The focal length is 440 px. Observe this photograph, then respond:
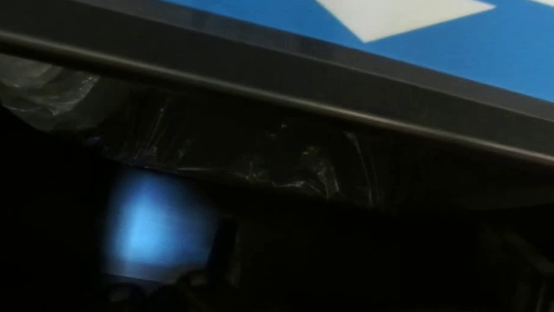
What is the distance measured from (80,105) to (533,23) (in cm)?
27.2

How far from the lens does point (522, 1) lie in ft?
0.591

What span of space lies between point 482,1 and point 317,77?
7.6 centimetres

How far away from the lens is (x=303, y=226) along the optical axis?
0.590 meters

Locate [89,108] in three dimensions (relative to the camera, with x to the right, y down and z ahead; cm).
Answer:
(-13.6, -3.5, 32.5)

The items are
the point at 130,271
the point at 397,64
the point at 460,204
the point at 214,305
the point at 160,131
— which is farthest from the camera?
the point at 130,271

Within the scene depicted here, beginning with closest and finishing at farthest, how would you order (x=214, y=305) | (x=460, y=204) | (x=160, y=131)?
(x=214, y=305), (x=460, y=204), (x=160, y=131)

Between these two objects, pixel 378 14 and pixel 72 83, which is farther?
pixel 72 83

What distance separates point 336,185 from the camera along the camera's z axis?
566mm

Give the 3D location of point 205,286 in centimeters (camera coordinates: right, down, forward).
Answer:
(-1.8, 3.3, 11.0)

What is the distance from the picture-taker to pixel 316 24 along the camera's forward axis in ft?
0.526

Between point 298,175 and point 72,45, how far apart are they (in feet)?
1.418

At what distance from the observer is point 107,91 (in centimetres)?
32.0

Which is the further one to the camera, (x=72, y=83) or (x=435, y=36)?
(x=72, y=83)

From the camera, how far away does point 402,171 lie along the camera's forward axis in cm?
53.7

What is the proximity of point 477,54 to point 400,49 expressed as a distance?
3.2cm

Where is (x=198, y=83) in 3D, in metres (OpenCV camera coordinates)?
(-0.027, -0.025, 0.152)

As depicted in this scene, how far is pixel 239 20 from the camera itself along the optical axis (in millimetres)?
155

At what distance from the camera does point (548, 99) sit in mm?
177

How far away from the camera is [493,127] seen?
0.170 meters

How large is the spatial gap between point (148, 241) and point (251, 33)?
1.820 feet

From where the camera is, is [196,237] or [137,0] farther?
[196,237]

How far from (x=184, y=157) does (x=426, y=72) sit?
40.9 cm
